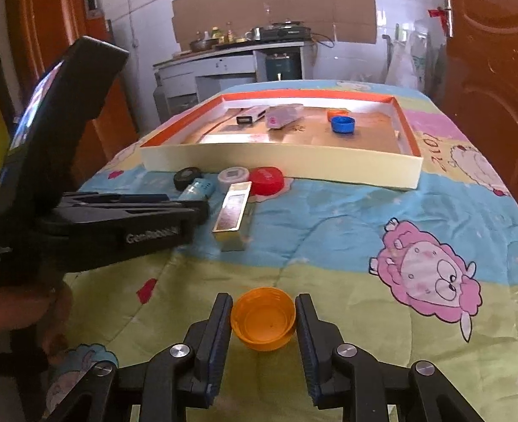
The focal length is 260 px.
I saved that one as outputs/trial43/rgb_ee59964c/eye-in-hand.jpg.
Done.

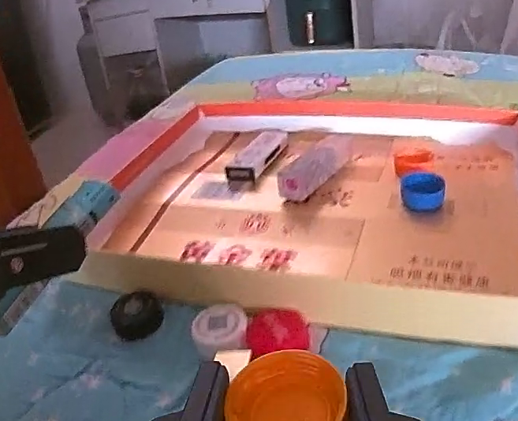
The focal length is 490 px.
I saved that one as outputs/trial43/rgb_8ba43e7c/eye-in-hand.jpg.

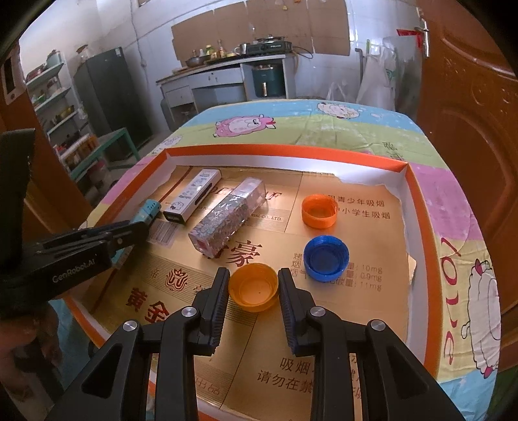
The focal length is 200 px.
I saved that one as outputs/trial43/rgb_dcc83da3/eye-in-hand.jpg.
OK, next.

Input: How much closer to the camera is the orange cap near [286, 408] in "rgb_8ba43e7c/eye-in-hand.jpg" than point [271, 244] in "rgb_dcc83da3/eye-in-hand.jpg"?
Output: 1.5 inches
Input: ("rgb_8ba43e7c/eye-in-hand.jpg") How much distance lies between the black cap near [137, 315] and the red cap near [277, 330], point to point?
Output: approximately 3.2 inches
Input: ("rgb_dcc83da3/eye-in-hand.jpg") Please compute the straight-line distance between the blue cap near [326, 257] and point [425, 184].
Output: approximately 7.1 inches
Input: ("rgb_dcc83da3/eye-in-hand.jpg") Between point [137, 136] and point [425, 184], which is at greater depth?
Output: point [137, 136]
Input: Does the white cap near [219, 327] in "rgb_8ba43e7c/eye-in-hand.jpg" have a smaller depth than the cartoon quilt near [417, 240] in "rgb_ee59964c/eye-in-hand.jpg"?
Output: nope
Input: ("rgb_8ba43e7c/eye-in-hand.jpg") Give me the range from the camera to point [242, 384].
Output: approximately 4.6 inches
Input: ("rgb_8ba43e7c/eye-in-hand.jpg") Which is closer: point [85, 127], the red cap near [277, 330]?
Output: the red cap near [277, 330]
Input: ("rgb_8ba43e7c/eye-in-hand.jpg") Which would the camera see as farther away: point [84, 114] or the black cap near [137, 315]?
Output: point [84, 114]
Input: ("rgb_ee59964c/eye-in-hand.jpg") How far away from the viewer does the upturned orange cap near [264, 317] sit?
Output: approximately 4.5 inches
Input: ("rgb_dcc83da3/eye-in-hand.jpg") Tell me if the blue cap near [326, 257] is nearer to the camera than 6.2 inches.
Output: yep
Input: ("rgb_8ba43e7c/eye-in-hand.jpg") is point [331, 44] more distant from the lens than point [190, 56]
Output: nope
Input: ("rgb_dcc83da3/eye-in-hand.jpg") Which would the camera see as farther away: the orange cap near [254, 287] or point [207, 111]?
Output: point [207, 111]
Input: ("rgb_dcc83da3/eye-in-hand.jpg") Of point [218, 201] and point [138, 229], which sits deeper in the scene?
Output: point [218, 201]
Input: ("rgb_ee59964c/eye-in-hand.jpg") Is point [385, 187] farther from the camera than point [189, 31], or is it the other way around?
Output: point [189, 31]
